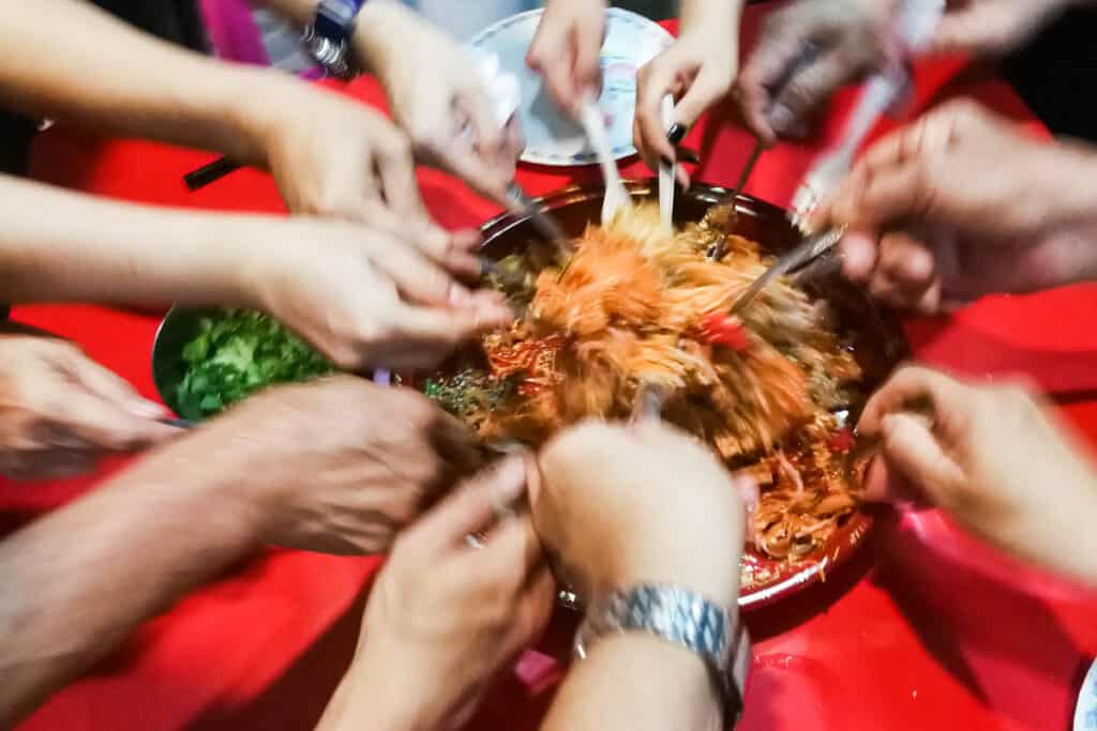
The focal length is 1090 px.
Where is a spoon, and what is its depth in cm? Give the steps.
Position in the image: (604, 161)
Endpoints: (587, 96), (615, 214)
Span in pixels = sqrt((615 - 587)^2 + (214 - 96)^2) = 121 px
Real span: about 9.9 cm
Depth = focal length * real span / span in pixels = 1090 * 9.9 / 121 = 89.2 cm
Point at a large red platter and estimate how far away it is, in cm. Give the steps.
Position in the image: (833, 289)
Endpoints: (633, 181), (867, 533)
Span in pixels = sqrt((867 - 633)^2 + (533 - 181)^2) = 423 px
Real span: about 30.8 cm
Depth = focal length * real span / span in pixels = 1090 * 30.8 / 423 = 79.4 cm
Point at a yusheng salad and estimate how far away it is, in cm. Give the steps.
Position in the image: (675, 348)
Endpoints: (494, 282), (832, 423)
Span in pixels = sqrt((832 - 494)^2 + (423 - 282)^2) = 366 px
Real span: about 27.2 cm
Depth = focal length * real span / span in pixels = 1090 * 27.2 / 366 = 81.0 cm
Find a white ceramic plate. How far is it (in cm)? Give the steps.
Position in the image: (617, 85)
Endpoints: (517, 106), (672, 41)
Span in pixels = sqrt((672 - 517)^2 + (106 - 41)^2) = 168 px
Real span: about 15.3 cm
Depth = focal length * real span / span in pixels = 1090 * 15.3 / 168 = 99.3 cm
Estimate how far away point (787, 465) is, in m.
0.783
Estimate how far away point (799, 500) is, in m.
0.753
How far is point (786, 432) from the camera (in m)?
0.787
